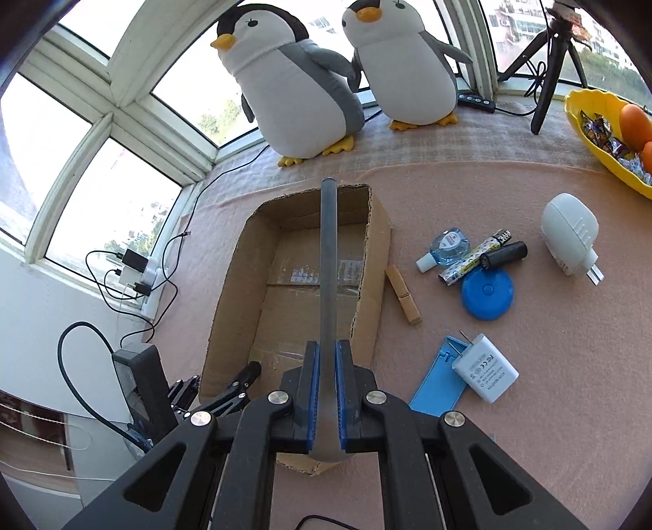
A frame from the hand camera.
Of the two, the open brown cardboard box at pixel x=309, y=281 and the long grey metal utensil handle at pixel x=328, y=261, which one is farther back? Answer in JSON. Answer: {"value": "open brown cardboard box"}
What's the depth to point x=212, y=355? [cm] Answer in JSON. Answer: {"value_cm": 25.8}
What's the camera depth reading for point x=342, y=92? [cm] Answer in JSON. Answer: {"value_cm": 29.1}
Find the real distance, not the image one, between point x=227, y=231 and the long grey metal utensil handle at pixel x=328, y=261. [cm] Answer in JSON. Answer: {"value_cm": 36.8}
